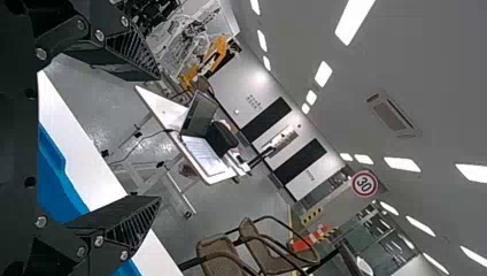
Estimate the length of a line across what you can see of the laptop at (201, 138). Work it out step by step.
True span ≈ 38.7 cm
Edges: (195, 95), (207, 174)
Span in the image = √((207 - 195)² + (174 - 95)²) = 80 px
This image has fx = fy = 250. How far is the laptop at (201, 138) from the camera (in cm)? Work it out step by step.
Depth = focal length · true span / span in the image = 250 · 38.7 / 80 = 120.9 cm
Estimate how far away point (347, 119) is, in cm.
579.6
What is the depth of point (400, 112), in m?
3.634
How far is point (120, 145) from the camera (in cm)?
130.6
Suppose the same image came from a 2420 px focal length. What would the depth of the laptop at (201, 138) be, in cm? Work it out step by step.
Depth = focal length · true span / span in the image = 2420 · 38.7 / 80 = 1170.7 cm
